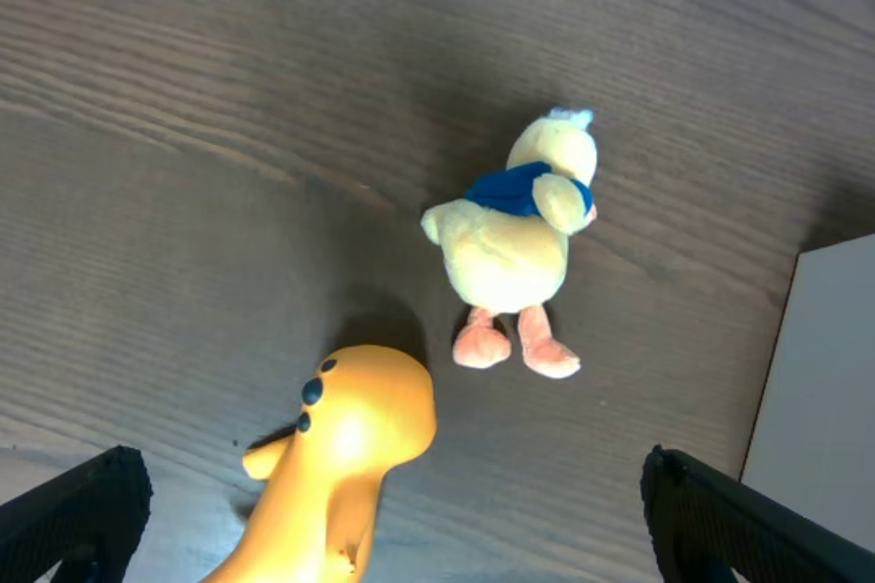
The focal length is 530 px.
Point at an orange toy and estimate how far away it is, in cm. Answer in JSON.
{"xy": [365, 427], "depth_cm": 24.2}
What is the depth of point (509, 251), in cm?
25.9
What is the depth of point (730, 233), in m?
0.34
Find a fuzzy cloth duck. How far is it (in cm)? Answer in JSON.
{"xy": [501, 230], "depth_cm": 26.0}
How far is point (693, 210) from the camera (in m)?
0.34
